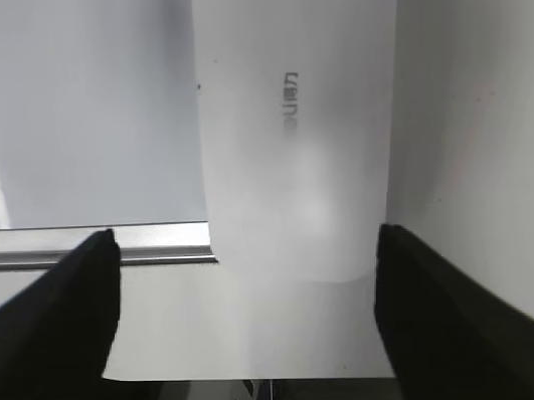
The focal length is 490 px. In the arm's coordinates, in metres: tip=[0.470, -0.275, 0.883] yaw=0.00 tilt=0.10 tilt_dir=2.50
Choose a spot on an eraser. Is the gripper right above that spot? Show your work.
Eraser: at (294, 116)
Where the gripper would land: (254, 184)
Gap right in the image ≈ 0.012 m
Gap up in the image ≈ 0.024 m
Image right, in the arm's axes = (cos(yaw), sin(yaw)) = (cos(0.00), sin(0.00)) = (1.000, 0.000)
Image up, in the arm's axes = (-sin(yaw), cos(yaw)) = (0.000, 1.000)
Move = gap right × image right + gap up × image up = 0.012 × (1.000, 0.000) + 0.024 × (0.000, 1.000) = (0.012, 0.024) m
Goal = tip + move = (0.470, -0.275) + (0.012, 0.024) = (0.482, -0.251) m
Length of the move = √(0.012² + 0.024²) = 0.027 m
Lined up (within 0.02 m)? 0.027 ≥ 0.02, so no
